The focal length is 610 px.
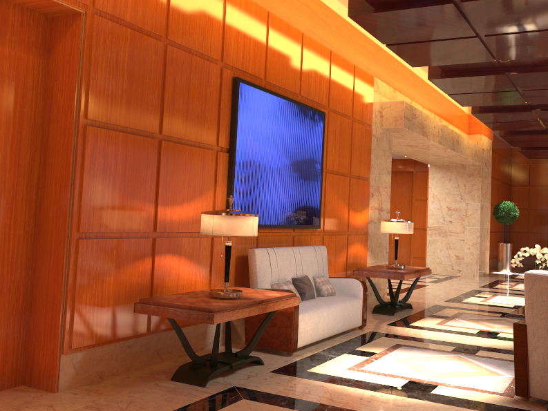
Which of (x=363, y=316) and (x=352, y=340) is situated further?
(x=363, y=316)

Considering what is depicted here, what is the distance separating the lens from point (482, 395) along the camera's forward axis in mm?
4577

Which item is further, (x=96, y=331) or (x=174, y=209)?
(x=174, y=209)

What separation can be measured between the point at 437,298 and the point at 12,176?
7.68m

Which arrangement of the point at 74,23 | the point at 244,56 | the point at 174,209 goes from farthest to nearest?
1. the point at 244,56
2. the point at 174,209
3. the point at 74,23

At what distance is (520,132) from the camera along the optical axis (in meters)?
13.3

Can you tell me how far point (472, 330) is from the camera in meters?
7.32

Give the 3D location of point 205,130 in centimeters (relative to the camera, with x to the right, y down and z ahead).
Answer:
(-62, -68, 555)

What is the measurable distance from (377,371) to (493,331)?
275 centimetres

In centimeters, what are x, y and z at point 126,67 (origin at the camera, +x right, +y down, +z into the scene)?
(-112, -105, 465)

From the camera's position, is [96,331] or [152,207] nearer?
[96,331]

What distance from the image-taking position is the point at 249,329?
5796 millimetres

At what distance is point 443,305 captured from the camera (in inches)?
370

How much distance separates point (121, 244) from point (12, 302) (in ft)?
2.73

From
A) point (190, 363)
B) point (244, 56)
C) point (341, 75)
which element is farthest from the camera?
point (341, 75)

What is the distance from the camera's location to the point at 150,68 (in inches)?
192

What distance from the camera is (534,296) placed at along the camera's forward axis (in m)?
4.30

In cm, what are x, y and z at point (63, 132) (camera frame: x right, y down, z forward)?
(-148, -51, 435)

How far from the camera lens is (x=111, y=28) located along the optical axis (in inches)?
177

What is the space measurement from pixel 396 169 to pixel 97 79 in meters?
13.7

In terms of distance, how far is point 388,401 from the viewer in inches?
171

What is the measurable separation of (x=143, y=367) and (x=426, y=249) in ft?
37.8

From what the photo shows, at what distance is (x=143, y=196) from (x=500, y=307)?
21.8 ft
